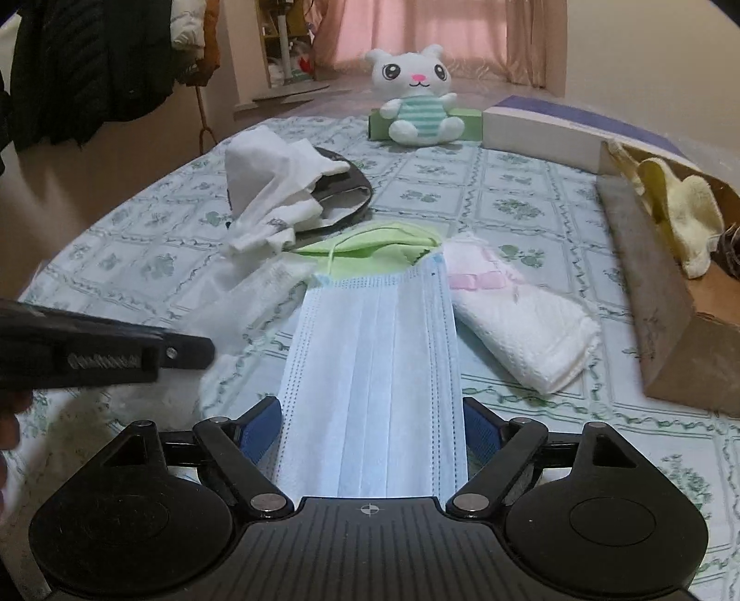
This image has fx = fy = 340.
What depth would a depth sensor at the camera report for the spot at 620,452?
A) 2.0 centimeters
B) 11.7 centimeters
C) 3.6 centimeters
D) 6.5 centimeters
-> D
Out of the spot at 257,382 and the spot at 405,469, which one is the farther away?
A) the spot at 257,382
B) the spot at 405,469
-> A
I want to know how far the spot at 95,341 is from the camera.
A) 8.8 centimeters
B) 12.8 centimeters
-> A
I want to know how far the spot at 526,163 is from the spot at 620,452.
A) 44.7 centimeters
B) 88.5 centimeters
-> A
Check: the spot at 551,66 nearer than 50 centimeters to camera?
A) No
B) Yes
-> A
So how far is the spot at 95,341 from the spot at 261,93?
A) 276.3 centimeters
B) 186.1 centimeters
-> B
